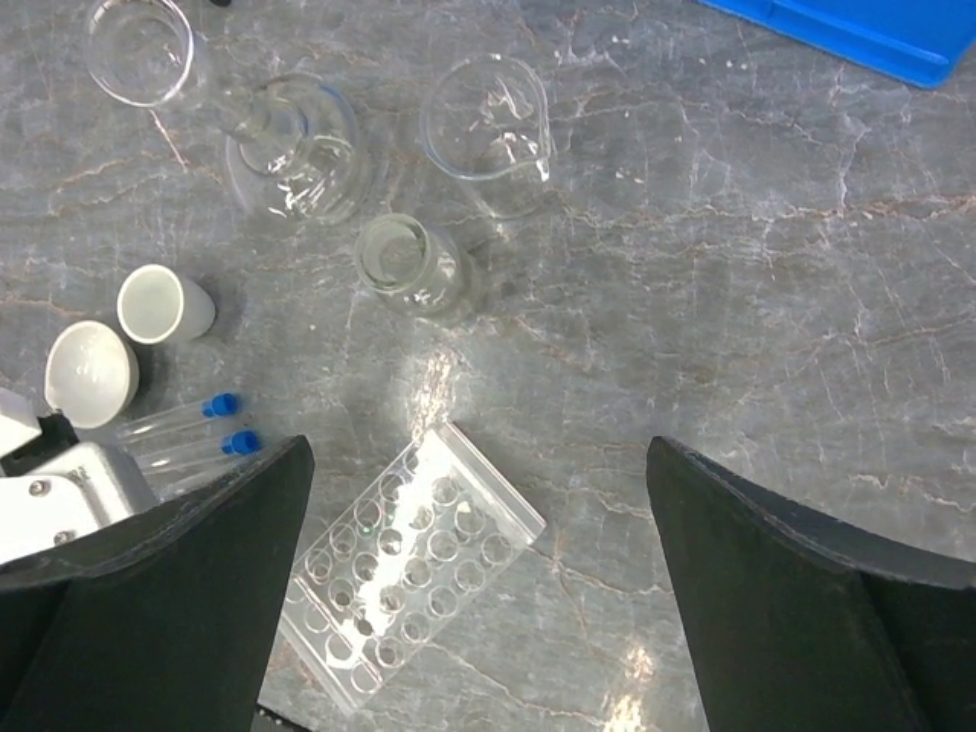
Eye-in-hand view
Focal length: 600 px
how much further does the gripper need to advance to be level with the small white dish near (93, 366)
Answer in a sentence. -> Counting only the direction the gripper points, the small white dish near (93, 366) is ahead of the jaw tips by 160 millimeters.
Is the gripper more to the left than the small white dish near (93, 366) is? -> No.
